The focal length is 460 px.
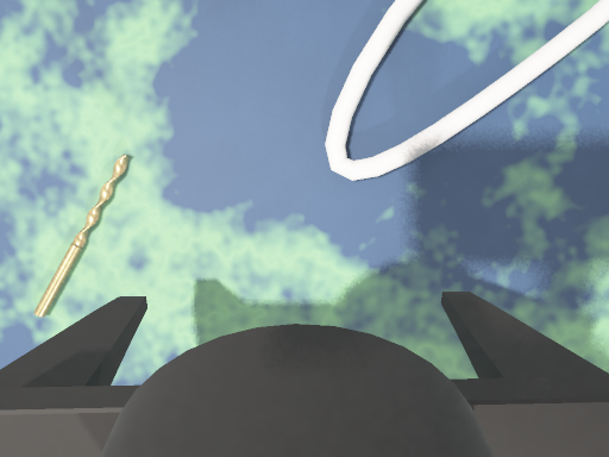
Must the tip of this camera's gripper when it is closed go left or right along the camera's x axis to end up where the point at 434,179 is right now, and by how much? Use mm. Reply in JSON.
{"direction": "right", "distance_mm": 45}

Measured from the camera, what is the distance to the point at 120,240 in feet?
0.506

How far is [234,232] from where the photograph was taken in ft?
0.500

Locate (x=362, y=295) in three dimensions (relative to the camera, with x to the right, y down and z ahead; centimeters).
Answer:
(1.9, 2.2, 15.2)

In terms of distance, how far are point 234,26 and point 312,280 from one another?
3.39 inches

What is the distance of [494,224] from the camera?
0.148 m

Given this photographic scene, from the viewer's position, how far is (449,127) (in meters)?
0.141

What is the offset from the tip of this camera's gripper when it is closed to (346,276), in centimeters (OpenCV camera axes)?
(1.6, -0.3, 2.8)

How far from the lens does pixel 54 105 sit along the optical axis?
15.2 cm

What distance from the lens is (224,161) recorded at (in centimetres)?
15.1

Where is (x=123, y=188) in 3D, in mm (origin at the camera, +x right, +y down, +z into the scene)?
(-61, -13, 153)

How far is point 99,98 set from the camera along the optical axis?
5.95 inches

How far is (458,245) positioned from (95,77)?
0.131m

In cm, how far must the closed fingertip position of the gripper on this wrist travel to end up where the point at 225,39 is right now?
8.7

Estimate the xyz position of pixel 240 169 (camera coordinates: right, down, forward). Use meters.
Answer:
(-0.021, -0.019, 0.151)

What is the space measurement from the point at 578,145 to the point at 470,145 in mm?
34

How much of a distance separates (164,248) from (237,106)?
0.053 m

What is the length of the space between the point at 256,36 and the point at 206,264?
0.251 feet

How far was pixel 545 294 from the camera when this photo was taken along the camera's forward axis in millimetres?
149

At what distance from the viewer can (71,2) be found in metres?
0.149

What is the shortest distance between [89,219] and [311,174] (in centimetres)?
7.5
